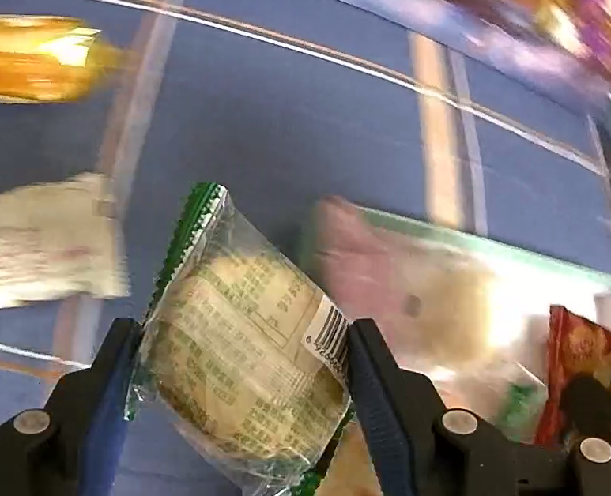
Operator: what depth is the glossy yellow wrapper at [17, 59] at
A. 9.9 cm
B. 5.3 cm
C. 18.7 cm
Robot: C
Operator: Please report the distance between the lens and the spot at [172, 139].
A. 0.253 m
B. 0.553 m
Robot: A
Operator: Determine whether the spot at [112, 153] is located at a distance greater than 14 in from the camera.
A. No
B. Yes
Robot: A
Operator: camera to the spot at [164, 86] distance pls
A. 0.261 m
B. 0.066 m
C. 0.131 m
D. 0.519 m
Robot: A
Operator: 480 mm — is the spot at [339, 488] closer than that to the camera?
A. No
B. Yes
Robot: B
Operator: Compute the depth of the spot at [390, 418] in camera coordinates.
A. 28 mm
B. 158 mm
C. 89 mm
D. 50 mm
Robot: C
